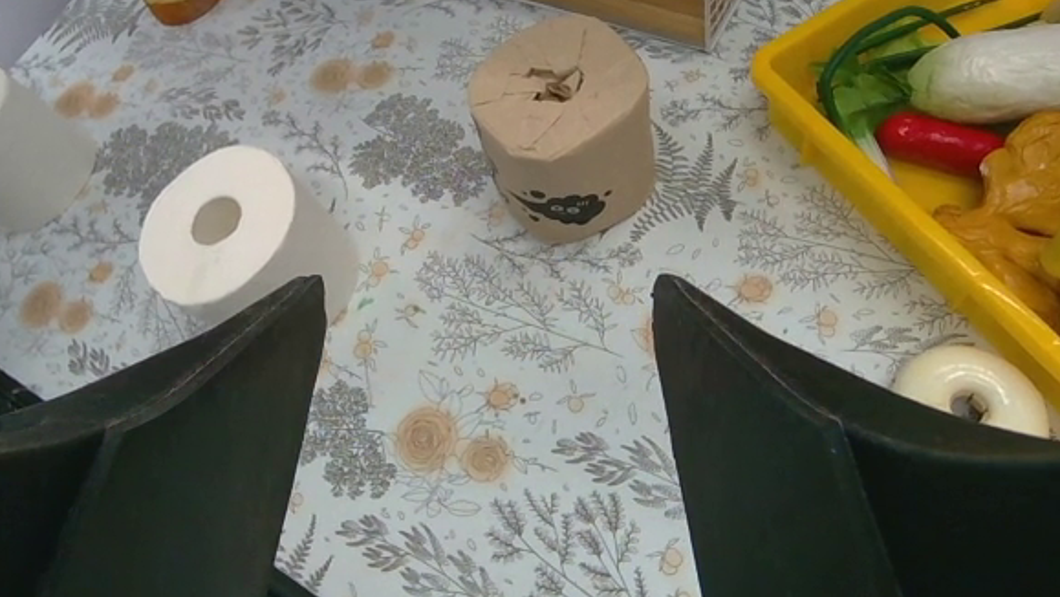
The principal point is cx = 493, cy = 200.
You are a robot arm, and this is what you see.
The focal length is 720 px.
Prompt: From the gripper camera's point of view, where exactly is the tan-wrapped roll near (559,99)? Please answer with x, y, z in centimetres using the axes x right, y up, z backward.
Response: 4.0, 6.0, -43.3

